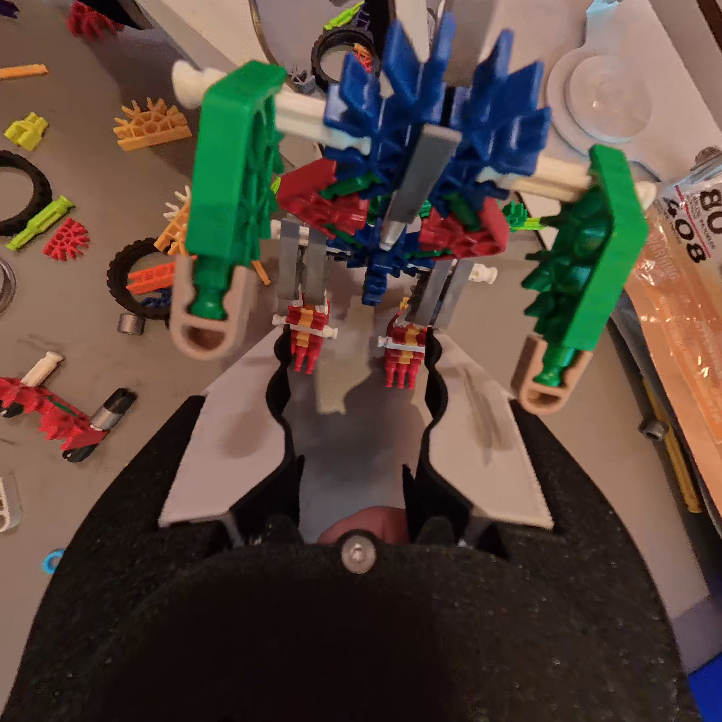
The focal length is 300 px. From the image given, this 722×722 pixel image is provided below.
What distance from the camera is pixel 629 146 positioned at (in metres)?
0.202

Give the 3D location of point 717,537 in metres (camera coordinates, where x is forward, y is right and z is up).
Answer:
(0.183, 0.216, -0.107)

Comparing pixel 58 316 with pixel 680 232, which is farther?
pixel 680 232

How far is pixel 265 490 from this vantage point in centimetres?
6.6

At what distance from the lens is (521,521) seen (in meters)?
0.061

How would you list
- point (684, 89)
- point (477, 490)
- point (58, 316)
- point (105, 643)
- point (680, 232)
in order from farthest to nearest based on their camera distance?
point (684, 89) → point (680, 232) → point (58, 316) → point (477, 490) → point (105, 643)

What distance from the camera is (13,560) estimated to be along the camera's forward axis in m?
0.139

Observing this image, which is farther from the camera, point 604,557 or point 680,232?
point 680,232

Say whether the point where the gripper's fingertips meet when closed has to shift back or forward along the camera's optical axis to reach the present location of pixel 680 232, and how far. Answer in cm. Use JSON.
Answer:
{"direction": "forward", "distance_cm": 4.1}

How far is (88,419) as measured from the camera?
0.490ft

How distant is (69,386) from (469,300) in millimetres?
220

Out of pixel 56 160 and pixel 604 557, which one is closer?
pixel 604 557

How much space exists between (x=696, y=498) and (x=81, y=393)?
0.344 meters

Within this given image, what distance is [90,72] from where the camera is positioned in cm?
17.2

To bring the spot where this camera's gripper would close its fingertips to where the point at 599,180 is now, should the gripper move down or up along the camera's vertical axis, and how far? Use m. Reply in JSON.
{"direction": "up", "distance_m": 0.018}

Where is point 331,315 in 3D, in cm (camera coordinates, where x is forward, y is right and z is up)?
(17.3, -1.7, 2.6)

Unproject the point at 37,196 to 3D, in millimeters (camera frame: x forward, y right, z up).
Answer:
(155, -165, 84)

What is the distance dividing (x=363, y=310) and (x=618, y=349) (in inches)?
6.44

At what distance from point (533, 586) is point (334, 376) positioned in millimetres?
131

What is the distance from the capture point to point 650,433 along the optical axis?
0.605 ft

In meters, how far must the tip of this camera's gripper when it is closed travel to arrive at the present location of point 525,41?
0.239

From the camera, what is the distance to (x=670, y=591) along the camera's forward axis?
0.176m

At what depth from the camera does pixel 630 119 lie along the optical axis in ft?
0.655

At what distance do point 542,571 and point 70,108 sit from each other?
0.286 meters

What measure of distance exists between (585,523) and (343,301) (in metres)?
0.144

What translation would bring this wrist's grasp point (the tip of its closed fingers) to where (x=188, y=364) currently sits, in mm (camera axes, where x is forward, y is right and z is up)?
(8, -92, -17)

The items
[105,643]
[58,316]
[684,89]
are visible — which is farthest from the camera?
[684,89]
